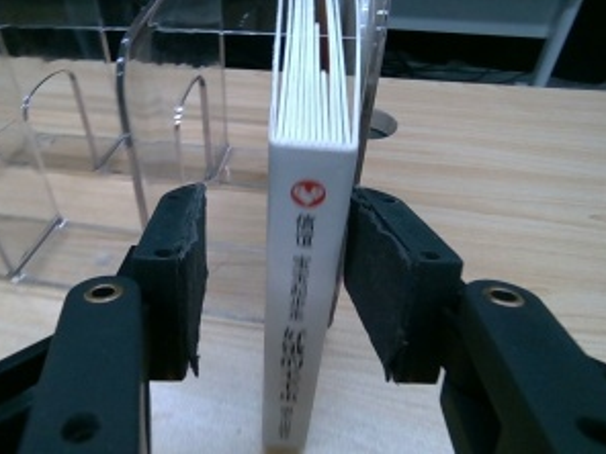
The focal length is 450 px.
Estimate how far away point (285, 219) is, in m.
0.080
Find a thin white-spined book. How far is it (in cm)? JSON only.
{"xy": [322, 207], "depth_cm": 7.8}
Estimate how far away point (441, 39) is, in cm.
181.8
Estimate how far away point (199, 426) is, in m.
0.173
